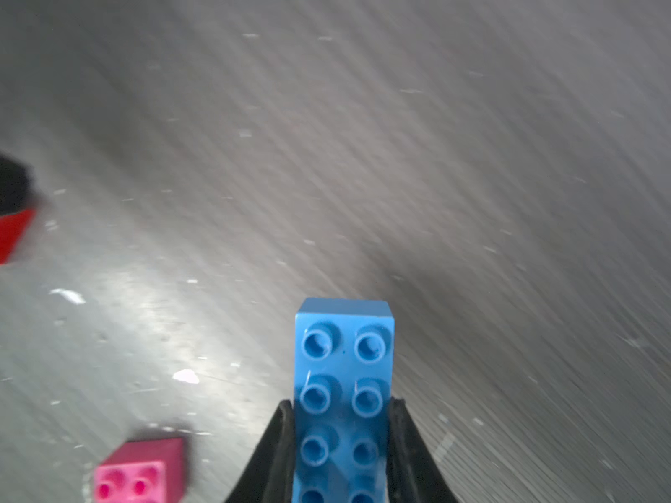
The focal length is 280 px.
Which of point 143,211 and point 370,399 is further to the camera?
point 143,211

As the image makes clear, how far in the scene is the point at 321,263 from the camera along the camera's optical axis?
16.1 centimetres

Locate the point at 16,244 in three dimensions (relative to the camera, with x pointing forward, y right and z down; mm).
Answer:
(158, -170, -3)

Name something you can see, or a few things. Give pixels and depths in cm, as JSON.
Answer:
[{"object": "blue brick", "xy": [342, 348], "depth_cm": 7.8}]

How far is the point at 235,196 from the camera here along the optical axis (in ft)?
0.530

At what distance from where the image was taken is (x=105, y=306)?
159 mm

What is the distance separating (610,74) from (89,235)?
0.318 meters

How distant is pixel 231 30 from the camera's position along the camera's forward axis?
6.47 inches

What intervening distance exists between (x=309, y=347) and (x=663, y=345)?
0.226 metres

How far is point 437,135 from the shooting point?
0.539 feet

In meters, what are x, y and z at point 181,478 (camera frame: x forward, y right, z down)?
(0.155, -0.083, 0.114)

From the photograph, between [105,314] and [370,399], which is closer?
[370,399]

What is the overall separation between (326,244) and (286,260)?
2.4cm

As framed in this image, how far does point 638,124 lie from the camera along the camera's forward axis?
0.546 feet

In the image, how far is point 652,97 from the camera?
0.167m

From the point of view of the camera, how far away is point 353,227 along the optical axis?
162 mm

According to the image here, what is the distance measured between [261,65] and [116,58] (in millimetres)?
79
